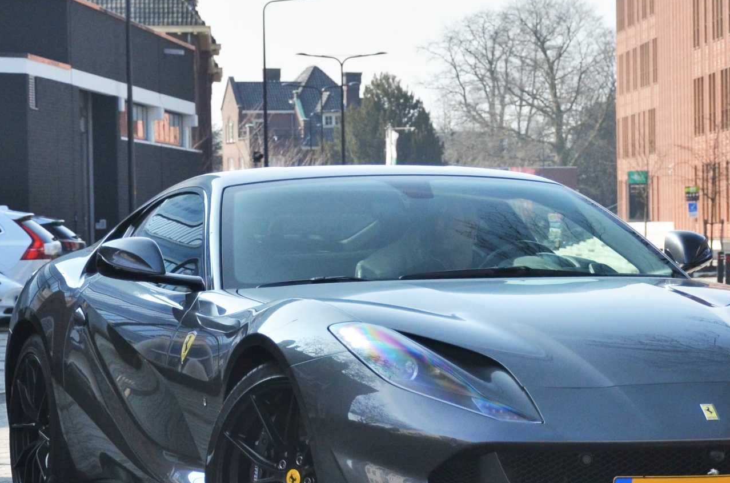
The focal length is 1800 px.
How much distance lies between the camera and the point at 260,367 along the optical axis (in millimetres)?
5406

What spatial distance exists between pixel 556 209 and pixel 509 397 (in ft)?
5.51

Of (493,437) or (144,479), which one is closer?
(493,437)

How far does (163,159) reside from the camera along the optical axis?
66955 millimetres

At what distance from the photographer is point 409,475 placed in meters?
4.88

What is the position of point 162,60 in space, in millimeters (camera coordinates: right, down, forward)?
(-7493, -6723, 67645)

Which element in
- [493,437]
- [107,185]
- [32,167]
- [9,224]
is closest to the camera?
[493,437]

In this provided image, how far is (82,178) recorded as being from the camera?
5540 cm

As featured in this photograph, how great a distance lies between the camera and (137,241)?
6173 mm

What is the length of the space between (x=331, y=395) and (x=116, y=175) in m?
54.9

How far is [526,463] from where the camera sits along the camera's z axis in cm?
481

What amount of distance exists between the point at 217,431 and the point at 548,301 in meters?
1.08

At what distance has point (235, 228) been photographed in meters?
6.18

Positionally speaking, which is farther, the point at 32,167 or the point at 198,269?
the point at 32,167

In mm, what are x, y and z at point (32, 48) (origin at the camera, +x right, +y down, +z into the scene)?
(-9252, -5379, 51048)

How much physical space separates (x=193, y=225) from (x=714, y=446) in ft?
7.79

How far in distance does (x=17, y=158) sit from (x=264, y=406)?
146 ft

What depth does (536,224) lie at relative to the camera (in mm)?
6241

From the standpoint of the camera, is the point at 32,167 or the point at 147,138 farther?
the point at 147,138

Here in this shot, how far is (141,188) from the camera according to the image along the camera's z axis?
62.9m

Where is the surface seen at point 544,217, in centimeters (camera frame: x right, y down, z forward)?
(63, -9, 629)

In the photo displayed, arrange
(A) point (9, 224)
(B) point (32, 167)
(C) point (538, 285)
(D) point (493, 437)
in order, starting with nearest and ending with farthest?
(D) point (493, 437) → (C) point (538, 285) → (A) point (9, 224) → (B) point (32, 167)

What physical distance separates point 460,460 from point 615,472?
42 centimetres
